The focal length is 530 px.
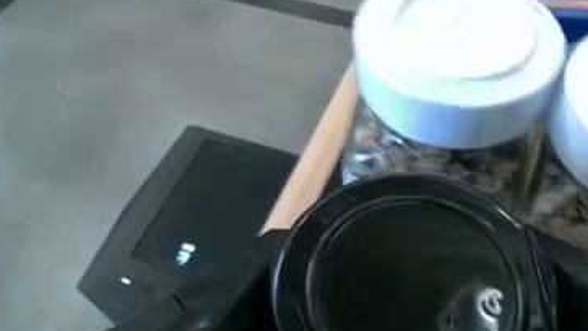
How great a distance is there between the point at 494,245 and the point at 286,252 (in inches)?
1.31

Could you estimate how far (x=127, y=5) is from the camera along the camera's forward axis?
1.673 meters

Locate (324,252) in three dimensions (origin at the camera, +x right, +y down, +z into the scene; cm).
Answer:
(0.5, 1.4, 8.4)

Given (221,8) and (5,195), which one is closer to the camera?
(5,195)

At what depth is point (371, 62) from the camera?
10.4cm

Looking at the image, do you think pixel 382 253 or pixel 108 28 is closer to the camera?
pixel 382 253

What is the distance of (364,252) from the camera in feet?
0.275

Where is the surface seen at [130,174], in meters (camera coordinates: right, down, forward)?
(-0.384, 0.021, 1.293)

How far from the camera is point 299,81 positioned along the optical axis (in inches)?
56.18

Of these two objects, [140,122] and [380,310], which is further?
[140,122]

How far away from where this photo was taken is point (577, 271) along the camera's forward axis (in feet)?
0.249

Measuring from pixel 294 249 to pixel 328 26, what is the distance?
152.9 cm

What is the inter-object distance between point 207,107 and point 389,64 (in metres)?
1.326

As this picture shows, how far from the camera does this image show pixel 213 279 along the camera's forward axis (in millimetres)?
80

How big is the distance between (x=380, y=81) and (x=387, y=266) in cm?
3.8

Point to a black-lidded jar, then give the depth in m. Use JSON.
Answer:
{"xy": [411, 297], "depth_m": 0.080}

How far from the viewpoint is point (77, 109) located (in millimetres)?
1435

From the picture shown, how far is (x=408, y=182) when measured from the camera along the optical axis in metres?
0.088
